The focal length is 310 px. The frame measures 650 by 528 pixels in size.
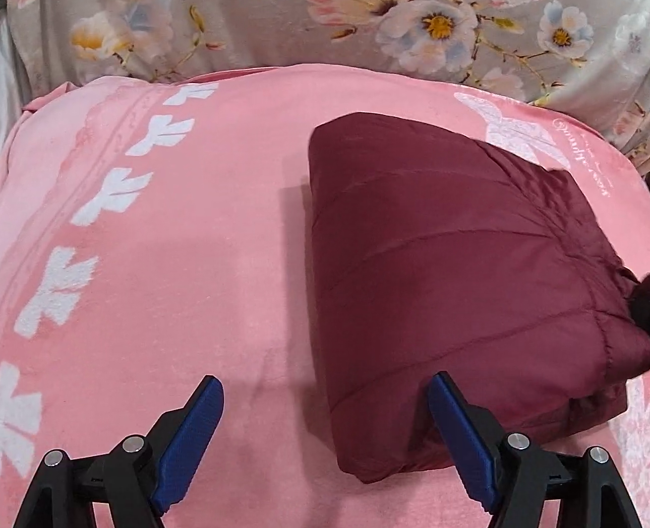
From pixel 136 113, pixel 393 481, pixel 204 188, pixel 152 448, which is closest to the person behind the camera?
pixel 152 448

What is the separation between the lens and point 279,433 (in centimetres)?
15.5

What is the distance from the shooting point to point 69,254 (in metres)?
0.24

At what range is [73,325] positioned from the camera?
189mm

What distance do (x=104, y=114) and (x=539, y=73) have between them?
0.90 meters

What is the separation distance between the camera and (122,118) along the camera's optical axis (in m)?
0.41

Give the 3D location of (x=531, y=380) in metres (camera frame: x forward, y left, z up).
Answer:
(0.104, -0.088, -0.047)

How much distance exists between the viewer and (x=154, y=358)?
180 mm

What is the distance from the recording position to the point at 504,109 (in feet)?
1.82

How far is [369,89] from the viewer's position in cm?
48.9

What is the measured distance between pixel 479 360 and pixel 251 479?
132 mm

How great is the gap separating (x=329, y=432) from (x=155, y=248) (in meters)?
0.21

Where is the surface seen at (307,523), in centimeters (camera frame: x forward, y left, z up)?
(12.1, 1.0, -13.5)

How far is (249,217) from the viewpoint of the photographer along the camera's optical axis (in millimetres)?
274

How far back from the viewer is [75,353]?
0.569 ft

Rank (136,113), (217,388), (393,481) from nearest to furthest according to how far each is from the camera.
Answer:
(217,388)
(393,481)
(136,113)

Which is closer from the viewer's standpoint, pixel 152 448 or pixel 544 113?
pixel 152 448

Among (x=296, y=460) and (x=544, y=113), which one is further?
(x=544, y=113)

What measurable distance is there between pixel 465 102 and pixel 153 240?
0.61 meters

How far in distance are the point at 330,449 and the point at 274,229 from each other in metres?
0.18

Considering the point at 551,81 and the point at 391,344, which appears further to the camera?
the point at 551,81

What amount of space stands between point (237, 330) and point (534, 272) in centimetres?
18.2

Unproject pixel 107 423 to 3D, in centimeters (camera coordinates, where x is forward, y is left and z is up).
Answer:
(14.4, 14.1, -9.8)
